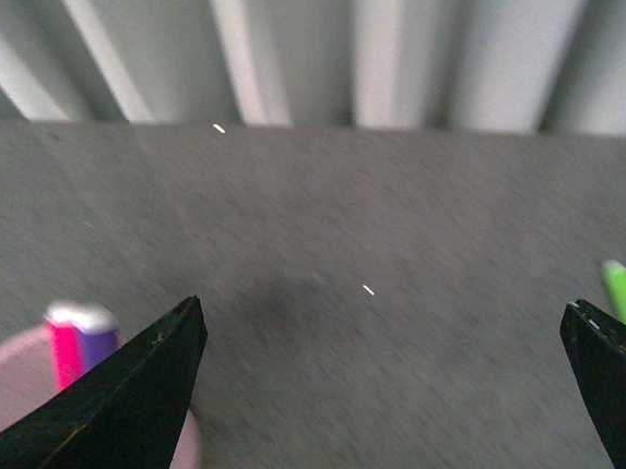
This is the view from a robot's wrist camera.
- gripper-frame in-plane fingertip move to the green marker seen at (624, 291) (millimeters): 198 right, 137 down
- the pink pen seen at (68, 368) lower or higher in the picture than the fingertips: lower
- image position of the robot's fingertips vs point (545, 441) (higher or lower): higher
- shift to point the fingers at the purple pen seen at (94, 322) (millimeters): 115 left, 67 down
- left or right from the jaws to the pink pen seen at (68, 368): left
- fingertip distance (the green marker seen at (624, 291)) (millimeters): 293
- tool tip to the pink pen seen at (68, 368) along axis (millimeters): 55
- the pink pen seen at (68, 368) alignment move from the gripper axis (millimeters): 128 left, 86 down
